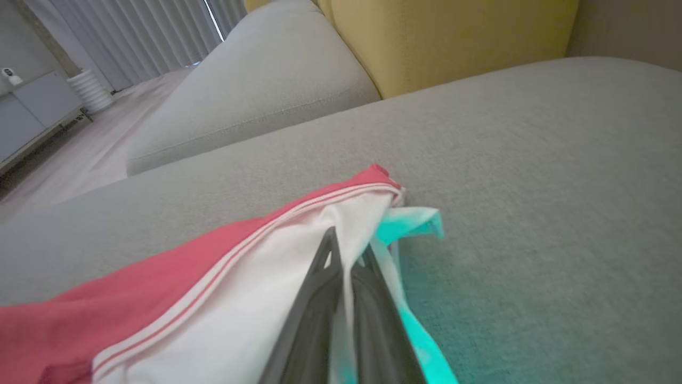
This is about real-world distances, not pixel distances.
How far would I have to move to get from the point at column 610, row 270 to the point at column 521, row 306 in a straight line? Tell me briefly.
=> Straight line: 2.0 inches.
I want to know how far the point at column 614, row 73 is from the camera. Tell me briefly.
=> The point at column 614, row 73 sits about 10.1 inches away.
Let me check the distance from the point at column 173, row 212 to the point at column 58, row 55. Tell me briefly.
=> 143.0 inches
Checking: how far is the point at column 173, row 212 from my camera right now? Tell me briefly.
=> 9.6 inches from the camera.
